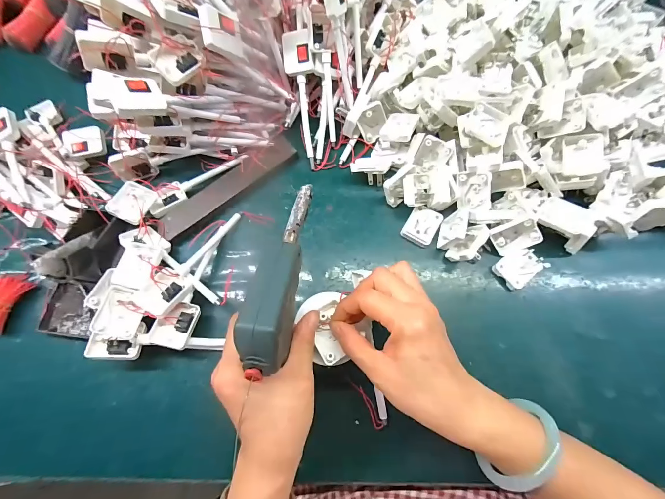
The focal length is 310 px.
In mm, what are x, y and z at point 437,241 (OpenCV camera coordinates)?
(130, -10, 382)

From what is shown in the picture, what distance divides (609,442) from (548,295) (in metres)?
0.151

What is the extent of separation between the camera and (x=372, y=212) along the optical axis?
39.5 centimetres

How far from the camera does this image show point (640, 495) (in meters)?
0.231

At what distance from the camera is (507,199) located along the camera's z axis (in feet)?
1.248

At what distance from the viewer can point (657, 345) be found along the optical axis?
33.7 centimetres

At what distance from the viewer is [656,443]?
30.6 centimetres

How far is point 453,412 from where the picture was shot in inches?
8.30

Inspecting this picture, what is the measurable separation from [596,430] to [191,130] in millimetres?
563

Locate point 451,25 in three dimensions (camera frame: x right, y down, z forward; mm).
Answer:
(156, -293, 403)

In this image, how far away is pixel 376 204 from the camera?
39.6 cm

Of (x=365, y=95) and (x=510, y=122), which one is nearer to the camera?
(x=510, y=122)

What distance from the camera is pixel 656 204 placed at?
1.165ft

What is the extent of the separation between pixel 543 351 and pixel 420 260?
166mm

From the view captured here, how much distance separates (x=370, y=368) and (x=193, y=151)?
1.161 feet

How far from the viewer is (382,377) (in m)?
0.226

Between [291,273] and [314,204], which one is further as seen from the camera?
[314,204]

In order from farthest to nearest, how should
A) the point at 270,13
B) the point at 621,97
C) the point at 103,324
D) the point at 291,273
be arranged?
1. the point at 621,97
2. the point at 270,13
3. the point at 103,324
4. the point at 291,273

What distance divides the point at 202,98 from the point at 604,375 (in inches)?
21.35

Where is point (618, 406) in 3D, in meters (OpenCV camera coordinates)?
(0.297, 0.163, 0.319)

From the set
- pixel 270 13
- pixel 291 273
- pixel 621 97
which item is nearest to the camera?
pixel 291 273

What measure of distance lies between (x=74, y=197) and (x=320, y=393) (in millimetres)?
435
